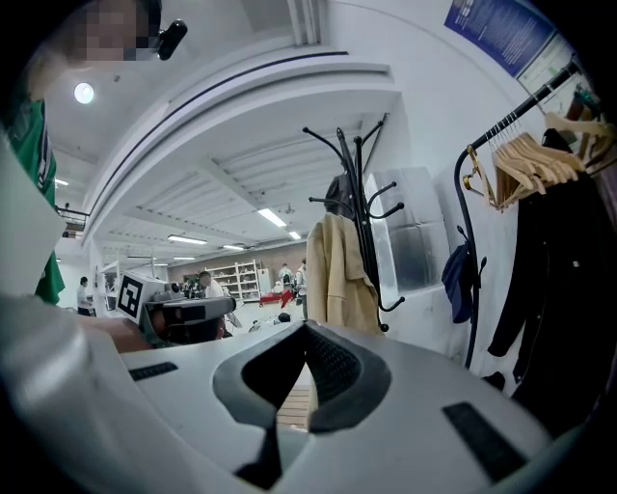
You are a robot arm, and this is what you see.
Can you see whether pixel (252,265) or pixel (317,140) is farther from the camera?
Pixel (252,265).
Give me the depth of pixel (207,258). Round it. Spell it out.
Four hundred thirty-seven centimetres.
what is distance of pixel (193,307) to the camera
Round it. Spell it out.
Sixteen centimetres.
Using depth, how far is pixel (317,140) from pixel (193,307)? Round it. Spell it out.
One hundred ninety-one centimetres.
I want to know how far pixel (301,178) is from the camera. Round it. Spell it out.
Two hundred twenty-eight centimetres.
From where this photo was taken, how far away is pixel (347,179)? Round it. Spell it out.
Forty-seven centimetres.
What distance separates pixel (344,118) from the camera? Round it. Spell it out.
One hundred eighteen centimetres.
